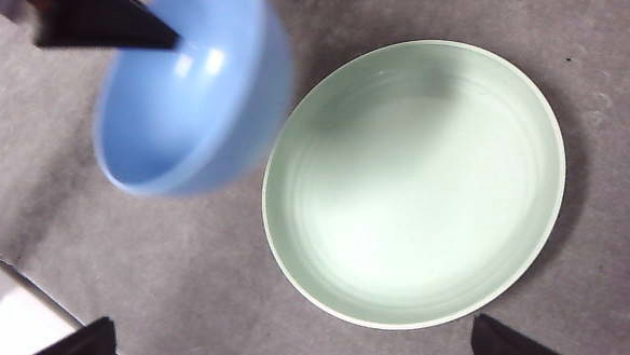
<question>Determine the axial distance between the fingertips and the bowl seen at x=193, y=98. Give it in mm. Roughly is fine.</question>
<answer>roughly 268 millimeters</answer>
<question>What is the separation between the fingertips and the plate seen at x=414, y=183 in mm? Roughly is fine.</question>
<answer>roughly 234 millimeters</answer>
<question>What horizontal-and-vertical displacement aligns the gripper with the bowl seen at x=193, y=98 in mm? Roughly is fine.</question>
<answer>left 75 millimeters, up 21 millimeters</answer>
